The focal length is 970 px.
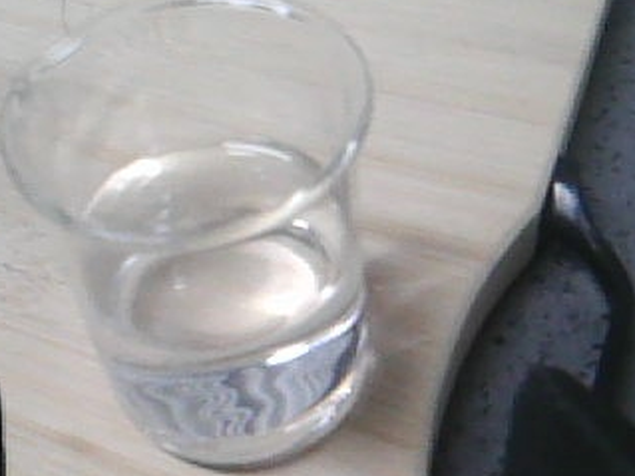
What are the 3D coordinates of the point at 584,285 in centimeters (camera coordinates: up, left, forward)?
(-0.9, -5.2, 19.5)

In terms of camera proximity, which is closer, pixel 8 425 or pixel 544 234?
pixel 8 425

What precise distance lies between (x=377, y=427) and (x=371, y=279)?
0.03 metres

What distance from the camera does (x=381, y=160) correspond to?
19.9cm

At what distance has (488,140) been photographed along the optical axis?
7.92 inches

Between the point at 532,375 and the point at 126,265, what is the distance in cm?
5.5

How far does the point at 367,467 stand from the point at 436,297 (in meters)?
0.04

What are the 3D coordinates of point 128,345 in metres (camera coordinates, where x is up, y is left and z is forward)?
(-0.016, 0.028, 0.143)

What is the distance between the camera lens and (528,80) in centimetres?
21.3

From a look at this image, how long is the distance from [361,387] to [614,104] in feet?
0.36

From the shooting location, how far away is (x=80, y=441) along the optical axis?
0.16 metres

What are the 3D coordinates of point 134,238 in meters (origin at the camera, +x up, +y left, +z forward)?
(0.000, 0.024, 0.129)

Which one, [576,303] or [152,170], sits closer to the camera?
[152,170]

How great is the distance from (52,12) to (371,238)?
0.11 m

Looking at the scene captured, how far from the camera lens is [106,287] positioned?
0.14 metres

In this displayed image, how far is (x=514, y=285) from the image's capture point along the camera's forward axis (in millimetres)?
197

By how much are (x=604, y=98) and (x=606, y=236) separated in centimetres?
4.4

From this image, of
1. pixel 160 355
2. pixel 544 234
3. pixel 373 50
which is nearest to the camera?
pixel 160 355

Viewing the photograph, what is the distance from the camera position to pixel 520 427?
0.374ft

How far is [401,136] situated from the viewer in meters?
0.20

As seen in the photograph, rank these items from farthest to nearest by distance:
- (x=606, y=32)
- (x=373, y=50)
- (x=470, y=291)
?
1. (x=606, y=32)
2. (x=373, y=50)
3. (x=470, y=291)

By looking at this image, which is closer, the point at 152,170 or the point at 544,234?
the point at 152,170

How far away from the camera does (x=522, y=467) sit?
0.11 meters
